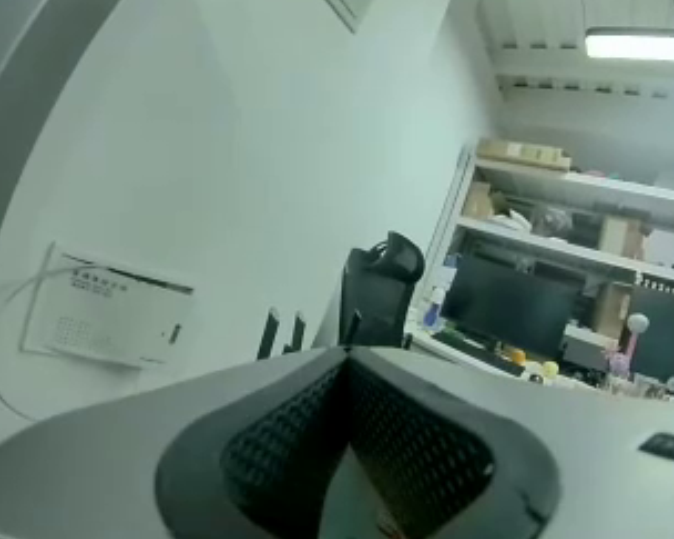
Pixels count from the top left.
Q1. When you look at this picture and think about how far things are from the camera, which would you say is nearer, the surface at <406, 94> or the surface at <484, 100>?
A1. the surface at <406, 94>

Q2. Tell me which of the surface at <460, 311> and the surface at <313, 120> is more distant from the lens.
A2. the surface at <460, 311>

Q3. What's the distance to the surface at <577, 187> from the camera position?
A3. approx. 174 cm

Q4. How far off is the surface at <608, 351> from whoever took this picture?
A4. approx. 114 cm

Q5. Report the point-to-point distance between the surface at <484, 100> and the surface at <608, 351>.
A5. approx. 191 cm

